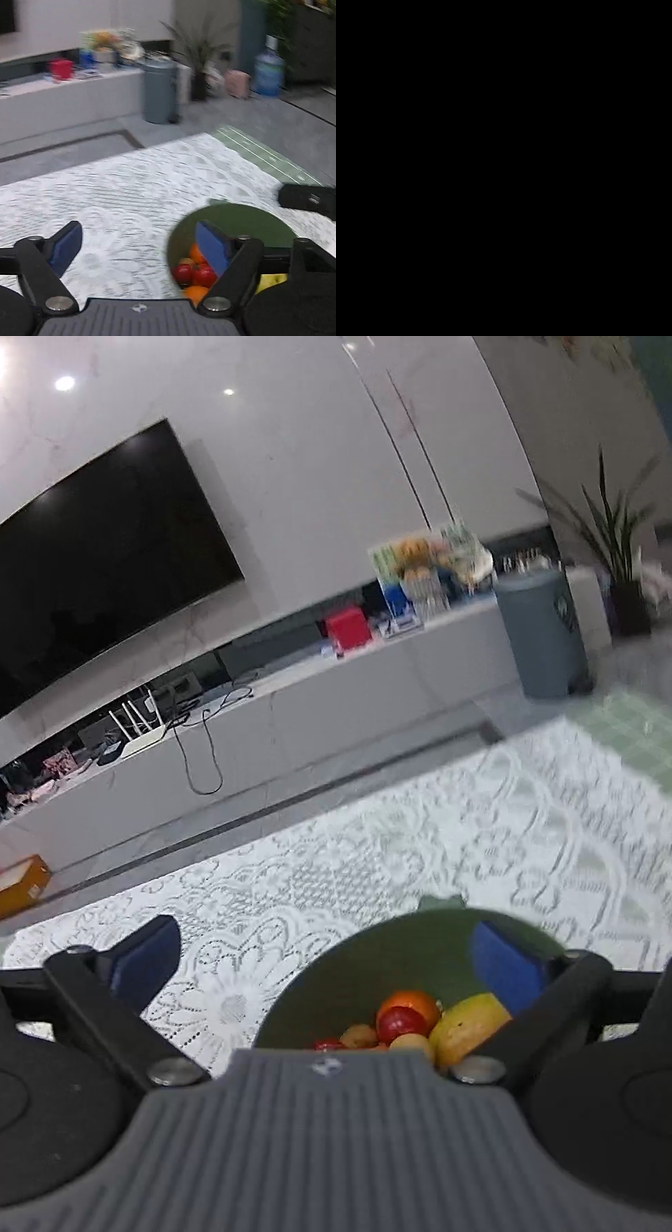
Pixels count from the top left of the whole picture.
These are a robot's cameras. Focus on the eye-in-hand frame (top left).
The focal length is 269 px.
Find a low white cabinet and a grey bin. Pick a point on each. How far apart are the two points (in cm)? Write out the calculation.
Low white cabinet: pixel (12, 112), depth ≈ 155.2 cm
Grey bin: pixel (159, 91), depth ≈ 169.0 cm
Offset in the image plane ≈ 94.9 cm
Depth offset = 169.0 − 155.2 = 13.8 cm
Distance = √(offset in the image plane² + depth offset²) = √(94.9² + 13.8²) = 95.9 cm
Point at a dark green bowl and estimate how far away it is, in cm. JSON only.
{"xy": [238, 220], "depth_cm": 39.0}
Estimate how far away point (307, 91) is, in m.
2.597
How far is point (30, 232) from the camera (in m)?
0.453
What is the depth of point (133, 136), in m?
1.666
